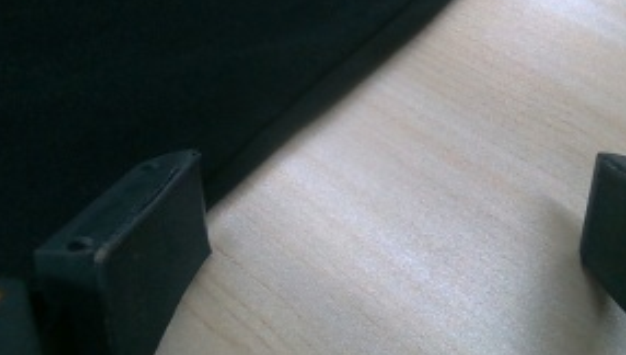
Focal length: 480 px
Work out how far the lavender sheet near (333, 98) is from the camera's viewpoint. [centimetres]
no lavender sheet in view
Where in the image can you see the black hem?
(346, 69)
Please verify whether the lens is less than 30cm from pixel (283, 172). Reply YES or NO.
YES
